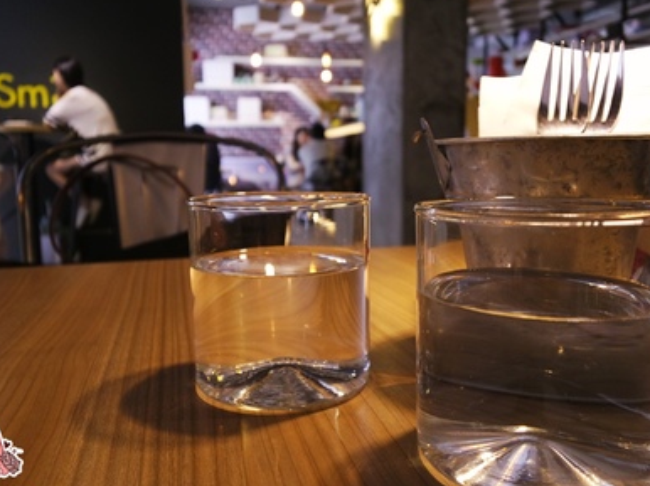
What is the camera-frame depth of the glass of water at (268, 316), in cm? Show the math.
Opposite edges: (279, 192), (279, 415)
Actual span across the view: about 10.6 cm
Span in the image = 415 - 192 = 223 px
Focal length: about 560 px
Depth = focal length * actual span / span in the image = 560 * 10.6 / 223 = 26.6 cm
